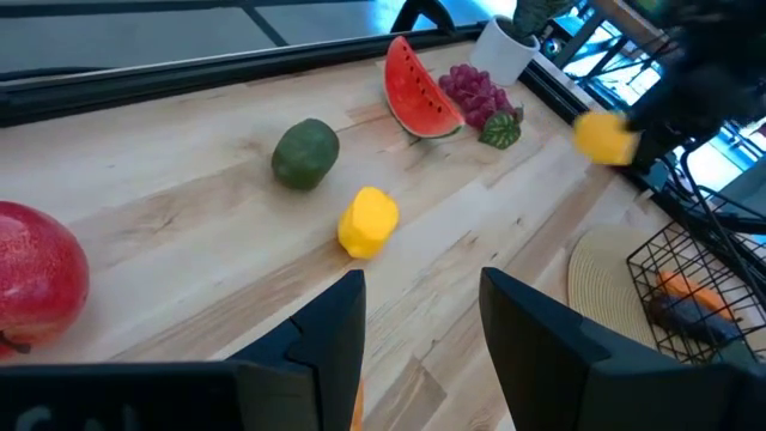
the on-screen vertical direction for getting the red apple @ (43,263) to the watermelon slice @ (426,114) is up
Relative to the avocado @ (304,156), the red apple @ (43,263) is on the left in the image.
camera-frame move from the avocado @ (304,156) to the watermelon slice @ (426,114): 11.6 cm to the right, 6.8 cm up and 11.9 cm forward
